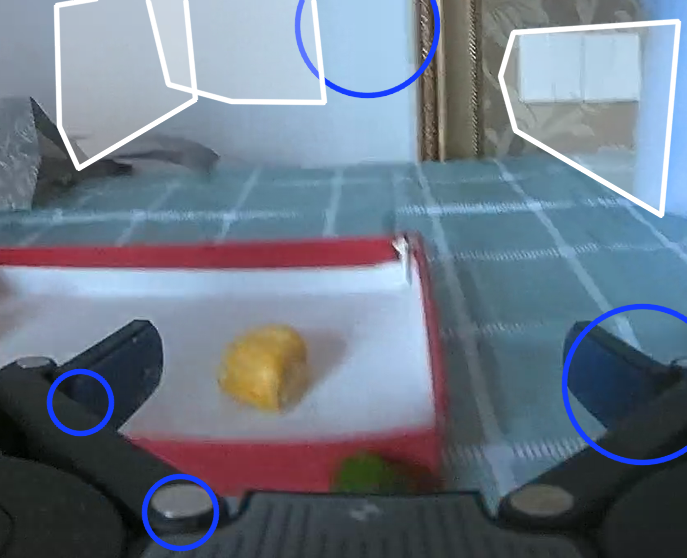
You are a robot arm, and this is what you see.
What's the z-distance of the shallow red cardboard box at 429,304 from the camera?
Approximately 12.1 inches.

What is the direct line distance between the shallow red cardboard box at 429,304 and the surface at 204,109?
Roughly 25.1 inches.

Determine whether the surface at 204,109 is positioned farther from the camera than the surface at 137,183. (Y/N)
Y

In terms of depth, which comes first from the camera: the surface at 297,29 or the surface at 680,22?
Pretty sure it's the surface at 680,22.

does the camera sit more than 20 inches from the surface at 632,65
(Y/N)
Y

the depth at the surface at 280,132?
Somewhere near 33.5 inches.

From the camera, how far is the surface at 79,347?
The camera is 13.2 inches from the surface at 79,347.

